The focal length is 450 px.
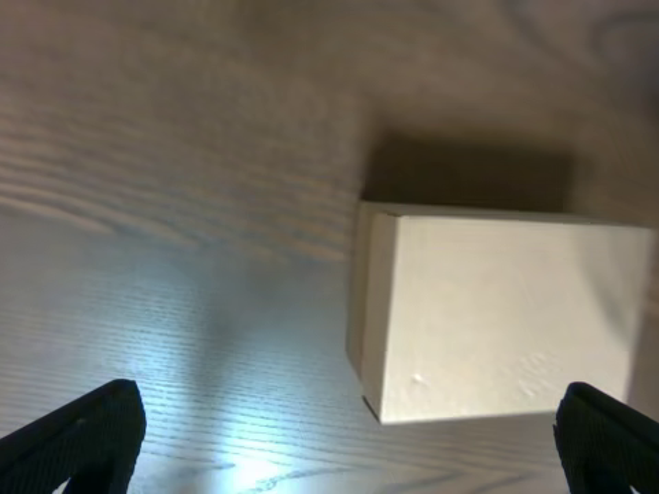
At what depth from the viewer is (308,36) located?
0.332 metres

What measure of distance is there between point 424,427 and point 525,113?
29.7 cm

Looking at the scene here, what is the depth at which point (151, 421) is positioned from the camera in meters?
0.363

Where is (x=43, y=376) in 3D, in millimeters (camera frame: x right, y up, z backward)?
(-215, -98, -340)

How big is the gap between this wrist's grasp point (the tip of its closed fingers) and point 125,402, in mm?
47

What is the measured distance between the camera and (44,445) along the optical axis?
0.231ft

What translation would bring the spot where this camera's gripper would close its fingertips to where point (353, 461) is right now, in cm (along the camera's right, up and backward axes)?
(1.9, -16.2, -30.9)

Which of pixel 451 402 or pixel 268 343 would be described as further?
pixel 268 343

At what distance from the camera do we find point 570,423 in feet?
0.295

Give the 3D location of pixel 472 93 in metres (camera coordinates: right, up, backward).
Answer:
(0.119, 0.127, -0.364)

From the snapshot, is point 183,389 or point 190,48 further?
point 183,389

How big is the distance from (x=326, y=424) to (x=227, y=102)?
280mm

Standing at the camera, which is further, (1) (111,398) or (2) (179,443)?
(2) (179,443)

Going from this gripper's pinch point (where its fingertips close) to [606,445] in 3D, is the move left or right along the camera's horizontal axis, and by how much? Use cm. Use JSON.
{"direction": "right", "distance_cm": 4.7}

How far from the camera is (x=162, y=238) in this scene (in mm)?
338

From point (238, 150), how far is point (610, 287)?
284 mm

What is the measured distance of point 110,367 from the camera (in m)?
0.349

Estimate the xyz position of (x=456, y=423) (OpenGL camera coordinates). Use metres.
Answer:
(0.121, -0.168, -0.419)

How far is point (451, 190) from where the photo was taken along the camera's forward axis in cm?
37.5

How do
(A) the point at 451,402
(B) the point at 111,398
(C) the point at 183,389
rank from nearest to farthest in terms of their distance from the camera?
(B) the point at 111,398, (A) the point at 451,402, (C) the point at 183,389

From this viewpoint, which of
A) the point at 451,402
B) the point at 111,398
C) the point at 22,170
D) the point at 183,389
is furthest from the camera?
the point at 183,389

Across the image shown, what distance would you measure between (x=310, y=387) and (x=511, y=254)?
0.667 ft

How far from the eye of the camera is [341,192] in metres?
0.358

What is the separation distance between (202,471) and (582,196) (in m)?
0.415

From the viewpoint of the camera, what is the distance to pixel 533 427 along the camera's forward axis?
43.8cm

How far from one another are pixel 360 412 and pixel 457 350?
0.488ft

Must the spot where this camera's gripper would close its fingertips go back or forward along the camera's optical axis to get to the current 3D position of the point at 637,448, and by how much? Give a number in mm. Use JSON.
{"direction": "back", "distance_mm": 26}
